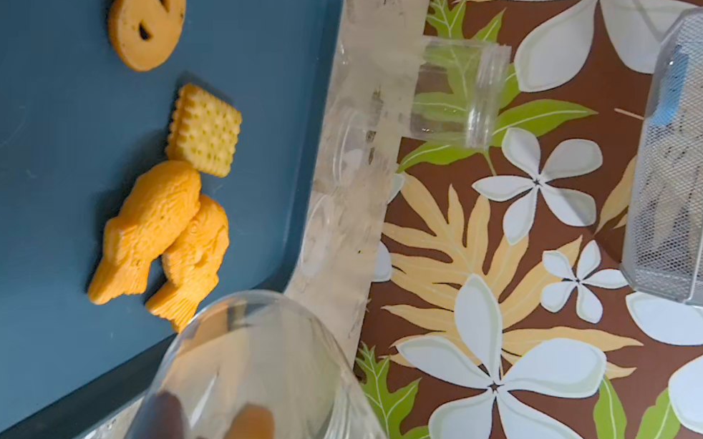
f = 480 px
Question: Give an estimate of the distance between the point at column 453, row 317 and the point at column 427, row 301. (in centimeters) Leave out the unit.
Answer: 4.1

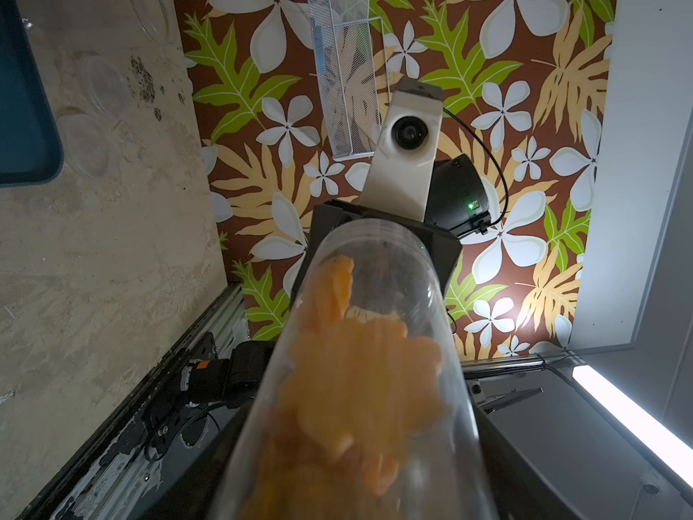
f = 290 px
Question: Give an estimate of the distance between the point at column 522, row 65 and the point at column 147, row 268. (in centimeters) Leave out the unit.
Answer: 83.8

